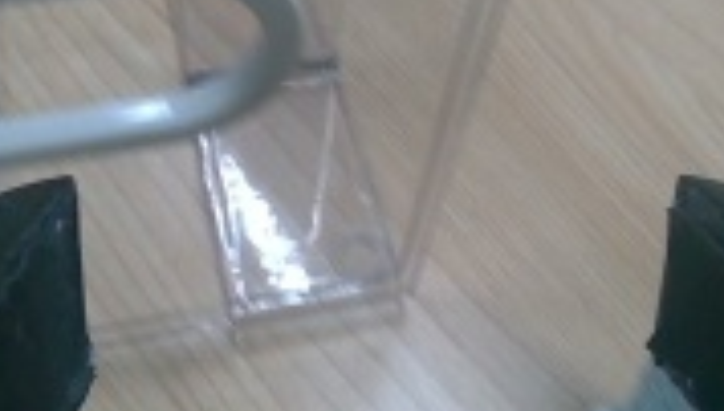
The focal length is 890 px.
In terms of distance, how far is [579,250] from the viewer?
24.3cm

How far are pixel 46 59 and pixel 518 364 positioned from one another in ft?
0.533

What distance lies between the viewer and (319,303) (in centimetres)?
22.8

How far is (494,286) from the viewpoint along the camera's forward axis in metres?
0.236

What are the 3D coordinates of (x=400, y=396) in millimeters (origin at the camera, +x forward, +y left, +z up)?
(218, -9, -46)

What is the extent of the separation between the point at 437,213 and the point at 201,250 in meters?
0.065

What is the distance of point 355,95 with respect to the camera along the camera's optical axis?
10.36 inches

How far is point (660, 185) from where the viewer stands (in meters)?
0.256

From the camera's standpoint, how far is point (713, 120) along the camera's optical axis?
0.270 metres

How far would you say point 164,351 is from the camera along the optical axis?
218 millimetres

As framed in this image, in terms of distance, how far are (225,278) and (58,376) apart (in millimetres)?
147

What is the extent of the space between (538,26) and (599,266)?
0.277 ft

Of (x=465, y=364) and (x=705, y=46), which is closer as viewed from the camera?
(x=465, y=364)

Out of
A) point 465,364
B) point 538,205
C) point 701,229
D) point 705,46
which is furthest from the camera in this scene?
point 705,46

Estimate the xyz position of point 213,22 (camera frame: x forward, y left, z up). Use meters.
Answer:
(0.271, 0.047, 0.057)

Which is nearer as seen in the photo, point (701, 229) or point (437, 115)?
point (701, 229)

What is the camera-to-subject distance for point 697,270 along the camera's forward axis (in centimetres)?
9.3

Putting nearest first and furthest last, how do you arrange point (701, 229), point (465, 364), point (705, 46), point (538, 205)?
point (701, 229) → point (465, 364) → point (538, 205) → point (705, 46)

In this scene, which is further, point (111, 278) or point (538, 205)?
point (538, 205)

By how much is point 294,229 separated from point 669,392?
105mm

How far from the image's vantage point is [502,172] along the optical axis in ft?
0.833

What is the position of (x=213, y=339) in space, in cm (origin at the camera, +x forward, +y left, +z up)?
(22.1, 3.8, -3.4)

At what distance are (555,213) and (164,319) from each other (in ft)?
0.359
